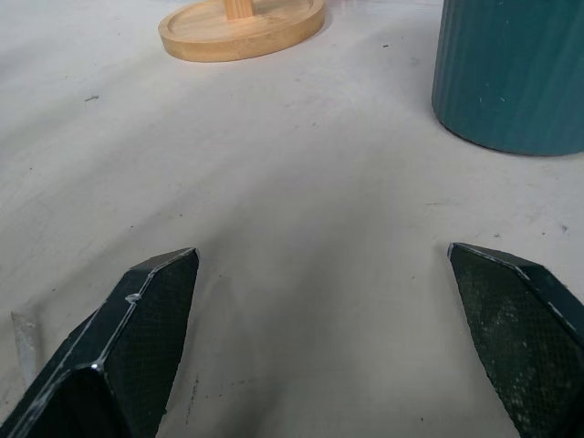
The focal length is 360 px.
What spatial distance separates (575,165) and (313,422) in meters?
0.124

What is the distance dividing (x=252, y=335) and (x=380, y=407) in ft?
0.120

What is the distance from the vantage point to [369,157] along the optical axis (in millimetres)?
144

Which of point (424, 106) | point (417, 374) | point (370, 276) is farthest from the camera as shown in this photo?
point (424, 106)

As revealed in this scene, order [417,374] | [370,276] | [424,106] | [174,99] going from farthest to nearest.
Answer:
[174,99] > [424,106] > [370,276] > [417,374]

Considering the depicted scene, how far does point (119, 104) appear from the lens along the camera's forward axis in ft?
0.683

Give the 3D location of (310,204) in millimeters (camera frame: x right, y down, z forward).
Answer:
(8, -5, 130)

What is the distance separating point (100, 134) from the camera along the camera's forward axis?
185mm

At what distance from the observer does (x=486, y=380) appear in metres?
0.084

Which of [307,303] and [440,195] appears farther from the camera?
[440,195]

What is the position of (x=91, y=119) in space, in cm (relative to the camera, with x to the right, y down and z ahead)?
(-10.9, -5.5, 19.9)

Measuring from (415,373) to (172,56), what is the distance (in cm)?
24.7

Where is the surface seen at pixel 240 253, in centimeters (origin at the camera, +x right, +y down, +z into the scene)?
(-1.5, 1.1, 11.8)

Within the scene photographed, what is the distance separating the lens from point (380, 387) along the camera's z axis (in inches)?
3.35

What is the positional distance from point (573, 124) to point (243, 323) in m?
0.126

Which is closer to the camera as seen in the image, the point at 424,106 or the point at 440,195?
the point at 440,195

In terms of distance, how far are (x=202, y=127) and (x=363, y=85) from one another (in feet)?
0.277

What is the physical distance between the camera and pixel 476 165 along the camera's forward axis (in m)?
0.133

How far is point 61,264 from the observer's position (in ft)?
0.408

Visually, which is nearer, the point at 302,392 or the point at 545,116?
the point at 302,392

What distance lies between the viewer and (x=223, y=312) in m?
0.104

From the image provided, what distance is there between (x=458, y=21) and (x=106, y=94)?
0.649 feet

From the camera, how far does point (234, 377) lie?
0.297 ft
